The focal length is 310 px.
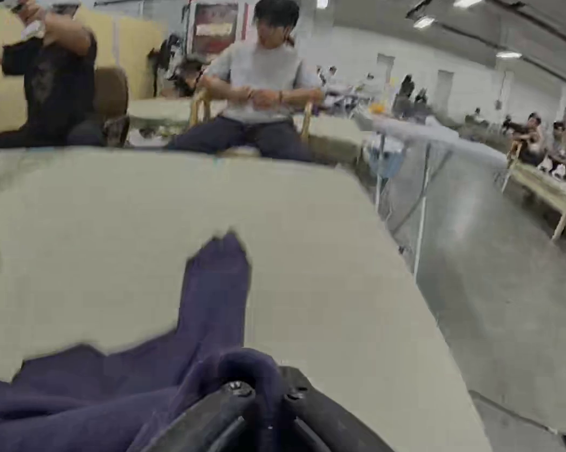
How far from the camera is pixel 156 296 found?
419 mm

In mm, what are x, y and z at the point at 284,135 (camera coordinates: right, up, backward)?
(7, 381, -1268)

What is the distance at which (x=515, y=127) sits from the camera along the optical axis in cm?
358.4

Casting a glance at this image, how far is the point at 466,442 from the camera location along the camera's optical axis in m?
0.258

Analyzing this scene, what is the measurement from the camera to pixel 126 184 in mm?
763

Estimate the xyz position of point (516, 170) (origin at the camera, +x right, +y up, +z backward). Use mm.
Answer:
(2838, 707, -3022)

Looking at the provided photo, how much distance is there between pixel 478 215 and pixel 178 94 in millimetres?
3206

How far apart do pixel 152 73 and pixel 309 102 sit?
2.598m

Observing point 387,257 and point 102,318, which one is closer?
point 102,318

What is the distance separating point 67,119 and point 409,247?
198.6cm

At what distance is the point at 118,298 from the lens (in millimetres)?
400

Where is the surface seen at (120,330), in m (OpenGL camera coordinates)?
(-0.211, -0.135, -0.350)

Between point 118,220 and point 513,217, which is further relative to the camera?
point 513,217

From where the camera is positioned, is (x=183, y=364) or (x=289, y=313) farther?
(x=289, y=313)

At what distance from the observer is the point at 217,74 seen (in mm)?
1434

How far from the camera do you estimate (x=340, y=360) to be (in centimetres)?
36.4

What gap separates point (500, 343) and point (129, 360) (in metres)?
1.406

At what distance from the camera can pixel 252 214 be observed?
68.8cm

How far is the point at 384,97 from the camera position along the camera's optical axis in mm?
1129

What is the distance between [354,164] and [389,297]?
142.4cm

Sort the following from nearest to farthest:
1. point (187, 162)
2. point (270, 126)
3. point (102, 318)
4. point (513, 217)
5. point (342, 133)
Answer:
point (102, 318) → point (187, 162) → point (270, 126) → point (342, 133) → point (513, 217)

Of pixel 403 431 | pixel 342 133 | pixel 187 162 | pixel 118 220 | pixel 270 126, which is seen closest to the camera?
pixel 403 431

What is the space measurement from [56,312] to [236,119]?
115.8 centimetres
